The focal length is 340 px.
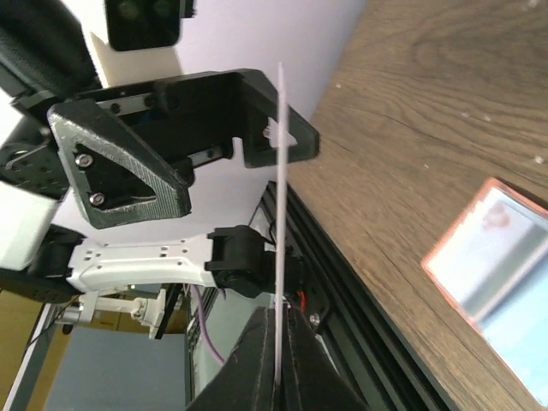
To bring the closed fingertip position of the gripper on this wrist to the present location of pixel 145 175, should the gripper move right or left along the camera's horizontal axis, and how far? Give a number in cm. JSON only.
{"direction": "left", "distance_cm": 5.8}

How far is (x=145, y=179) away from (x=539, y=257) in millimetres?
265

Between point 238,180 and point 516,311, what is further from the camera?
point 238,180

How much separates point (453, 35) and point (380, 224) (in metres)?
0.23

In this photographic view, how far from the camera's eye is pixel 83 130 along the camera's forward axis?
0.497 ft

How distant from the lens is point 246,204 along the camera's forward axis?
80.1cm

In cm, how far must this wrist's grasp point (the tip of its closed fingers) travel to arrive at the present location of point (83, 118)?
13.1

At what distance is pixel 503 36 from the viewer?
1.058 feet

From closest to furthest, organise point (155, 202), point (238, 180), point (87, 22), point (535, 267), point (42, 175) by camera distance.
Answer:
1. point (155, 202)
2. point (87, 22)
3. point (535, 267)
4. point (42, 175)
5. point (238, 180)

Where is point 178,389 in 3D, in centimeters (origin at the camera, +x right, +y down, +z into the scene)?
(-90.8, 177.9, 320.6)

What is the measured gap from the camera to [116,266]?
446mm

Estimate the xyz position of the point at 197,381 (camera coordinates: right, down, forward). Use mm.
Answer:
(-192, 450, 847)

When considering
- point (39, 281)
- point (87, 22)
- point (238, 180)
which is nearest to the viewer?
point (87, 22)

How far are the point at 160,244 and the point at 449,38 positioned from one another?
0.45 metres

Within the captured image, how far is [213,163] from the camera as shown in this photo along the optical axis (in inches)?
28.93

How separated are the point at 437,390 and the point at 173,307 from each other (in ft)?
4.10

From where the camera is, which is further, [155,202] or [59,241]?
[59,241]

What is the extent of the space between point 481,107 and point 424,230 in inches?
5.21

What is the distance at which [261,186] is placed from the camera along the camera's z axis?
31.05 inches

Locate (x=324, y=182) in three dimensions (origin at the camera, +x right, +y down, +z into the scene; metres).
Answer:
(0.086, -0.038, 0.557)

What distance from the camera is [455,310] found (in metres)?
0.29

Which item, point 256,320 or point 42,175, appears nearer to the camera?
point 256,320

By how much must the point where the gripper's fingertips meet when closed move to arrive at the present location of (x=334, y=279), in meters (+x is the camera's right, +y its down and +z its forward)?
(0.084, 0.068, 0.365)

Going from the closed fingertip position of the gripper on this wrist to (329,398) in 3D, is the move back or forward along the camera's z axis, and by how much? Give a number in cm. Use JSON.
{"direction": "back", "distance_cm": 4.3}

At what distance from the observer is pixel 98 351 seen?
3.37 metres

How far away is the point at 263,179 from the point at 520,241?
0.58 m

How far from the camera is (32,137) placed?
262 mm
